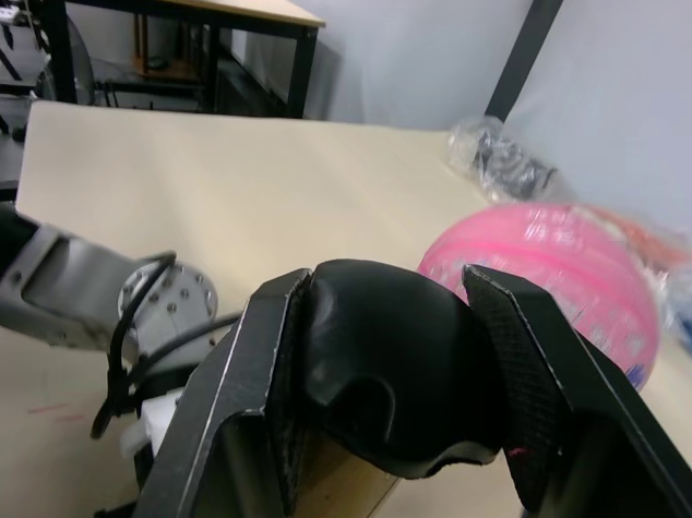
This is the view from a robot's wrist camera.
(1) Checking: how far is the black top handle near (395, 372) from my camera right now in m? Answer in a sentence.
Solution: From the look of it, the black top handle near (395, 372) is 0.067 m from the camera.
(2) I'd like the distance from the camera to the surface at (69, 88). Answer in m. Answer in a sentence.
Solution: The distance from the camera to the surface at (69, 88) is 1.264 m.
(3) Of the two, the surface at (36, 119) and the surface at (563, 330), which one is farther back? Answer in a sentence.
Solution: When the surface at (36, 119) and the surface at (563, 330) are compared by camera distance, the farther is the surface at (36, 119).
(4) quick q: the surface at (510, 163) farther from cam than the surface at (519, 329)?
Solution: yes
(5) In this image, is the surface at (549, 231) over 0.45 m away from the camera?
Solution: no
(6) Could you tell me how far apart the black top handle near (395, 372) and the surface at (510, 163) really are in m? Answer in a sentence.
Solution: The straight-line distance between the black top handle near (395, 372) and the surface at (510, 163) is 0.704 m.
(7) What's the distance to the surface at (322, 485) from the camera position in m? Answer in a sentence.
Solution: The surface at (322, 485) appears at a camera distance of 0.074 m.
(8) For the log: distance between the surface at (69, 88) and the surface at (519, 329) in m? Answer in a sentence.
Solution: distance from the surface at (69, 88) to the surface at (519, 329) is roughly 1.557 m
